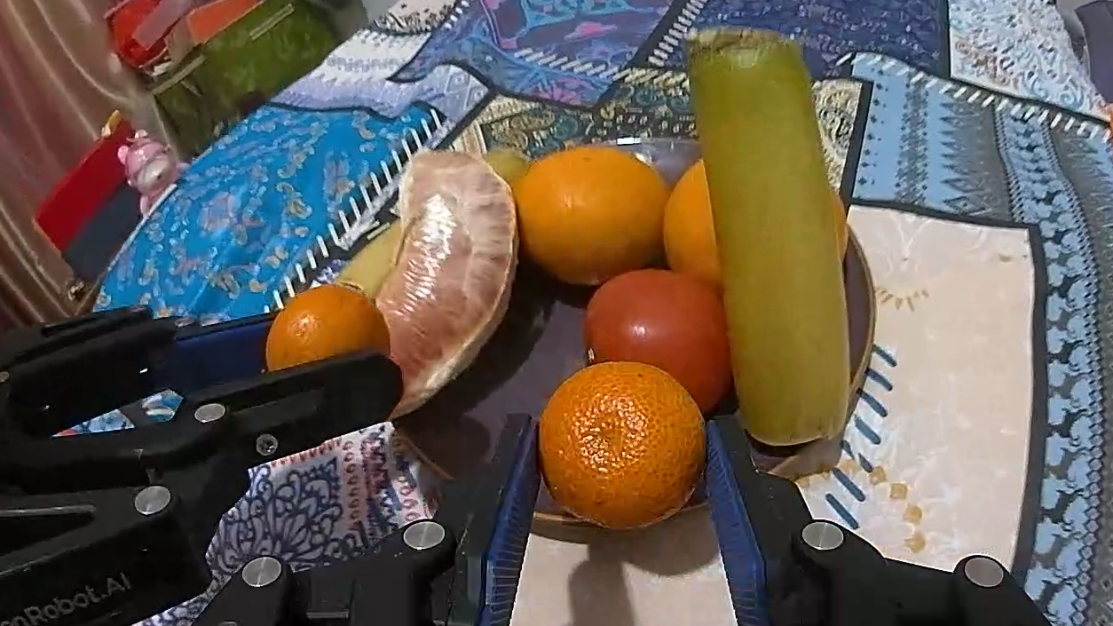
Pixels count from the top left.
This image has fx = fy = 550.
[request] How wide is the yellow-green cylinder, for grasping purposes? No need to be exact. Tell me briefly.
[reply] Roughly 3 cm.
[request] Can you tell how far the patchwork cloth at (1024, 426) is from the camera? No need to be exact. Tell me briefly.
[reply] That's 15 cm.
